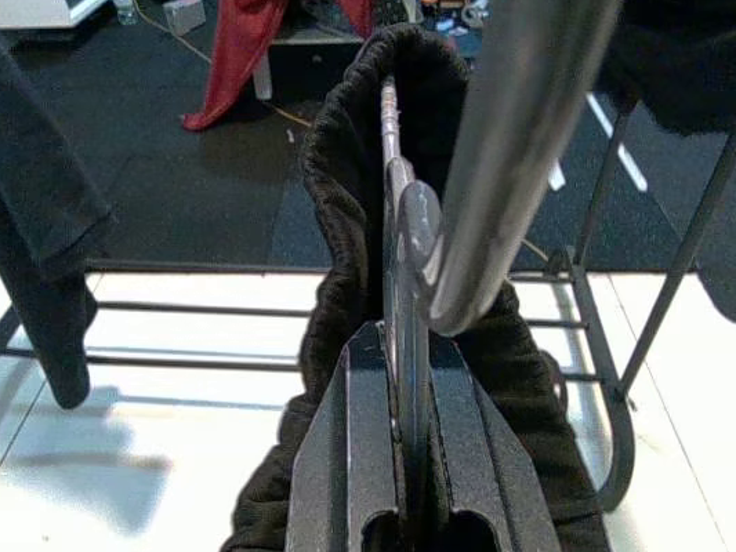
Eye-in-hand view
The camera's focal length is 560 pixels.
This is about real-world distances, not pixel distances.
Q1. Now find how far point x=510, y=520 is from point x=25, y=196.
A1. Around 60 cm.

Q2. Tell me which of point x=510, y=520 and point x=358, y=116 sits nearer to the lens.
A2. Point x=510, y=520.

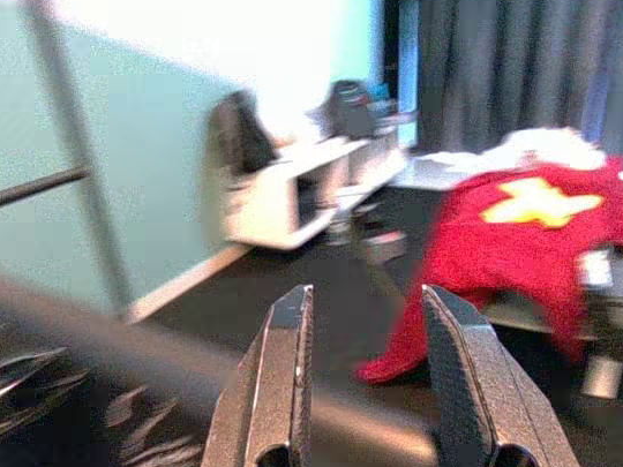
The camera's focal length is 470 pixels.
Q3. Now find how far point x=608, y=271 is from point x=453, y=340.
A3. Around 103 cm.

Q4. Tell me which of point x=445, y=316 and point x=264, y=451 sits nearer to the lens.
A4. Point x=264, y=451.

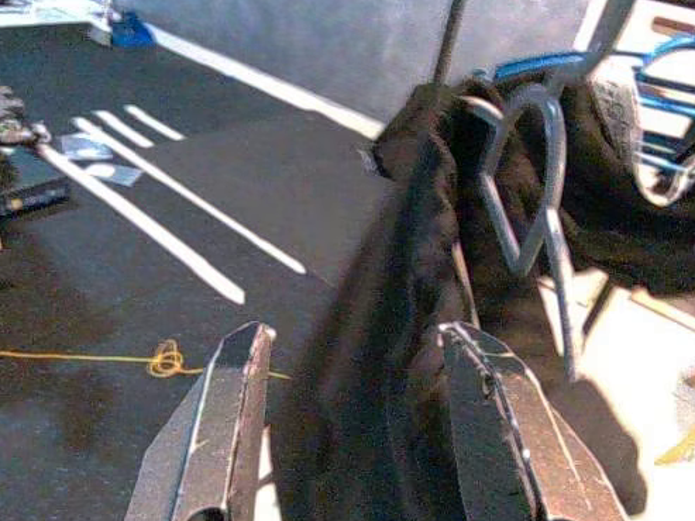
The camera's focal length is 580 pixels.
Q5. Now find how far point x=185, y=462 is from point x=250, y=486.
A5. Around 1 cm.

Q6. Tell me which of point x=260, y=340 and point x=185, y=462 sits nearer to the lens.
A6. Point x=185, y=462.

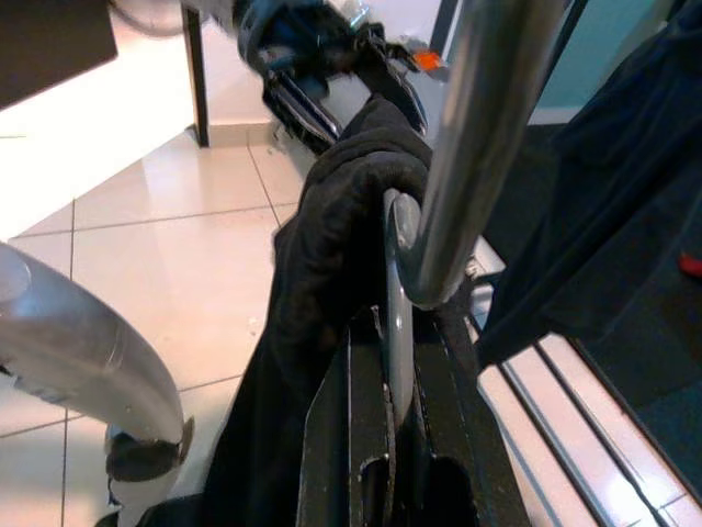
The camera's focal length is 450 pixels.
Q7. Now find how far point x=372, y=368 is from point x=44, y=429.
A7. Around 100 cm.

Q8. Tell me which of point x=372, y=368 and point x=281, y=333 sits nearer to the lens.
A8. Point x=372, y=368.

